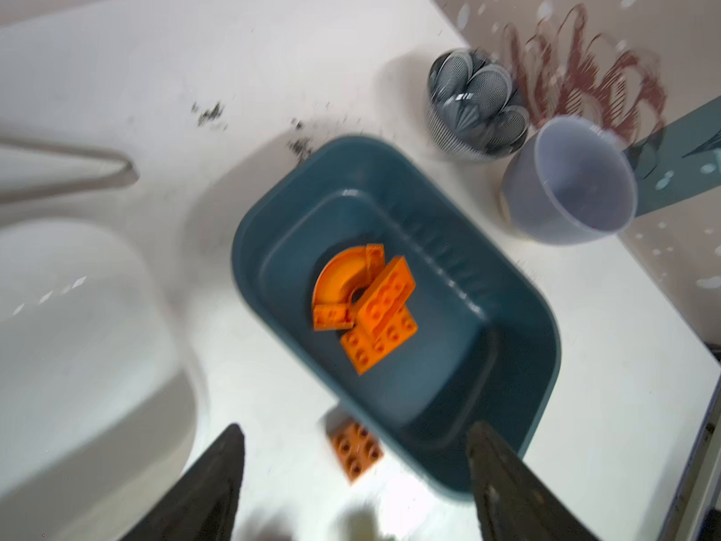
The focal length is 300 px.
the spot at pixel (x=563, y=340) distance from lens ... 329 millimeters
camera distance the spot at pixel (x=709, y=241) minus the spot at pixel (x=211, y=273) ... 138 millimeters
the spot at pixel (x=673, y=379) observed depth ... 361 millimeters
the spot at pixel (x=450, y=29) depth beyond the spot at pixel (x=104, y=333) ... 188 millimeters
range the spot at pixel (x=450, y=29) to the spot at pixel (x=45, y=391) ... 533 millimeters
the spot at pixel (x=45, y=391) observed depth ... 195 millimeters
